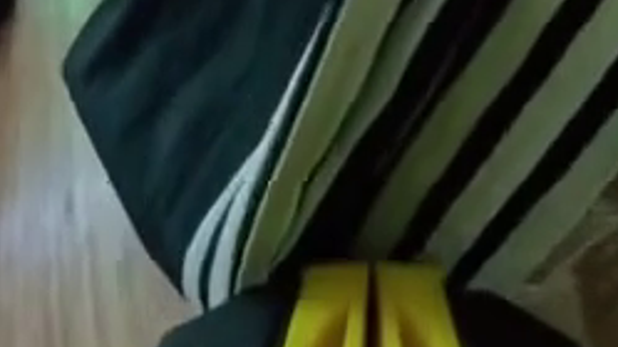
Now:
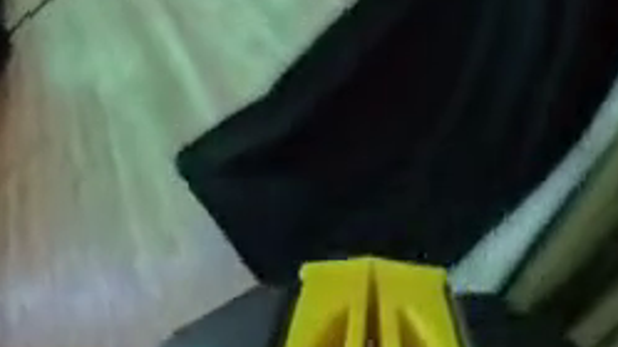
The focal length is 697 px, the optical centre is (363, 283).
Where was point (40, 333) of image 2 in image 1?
[17, 275]
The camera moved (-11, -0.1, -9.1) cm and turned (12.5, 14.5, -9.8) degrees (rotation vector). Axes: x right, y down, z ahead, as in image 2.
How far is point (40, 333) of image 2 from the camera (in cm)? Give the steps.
Match in image 1: (17, 275)
Lens distortion: too large to triangulate
Depth ≈ 44.1 cm
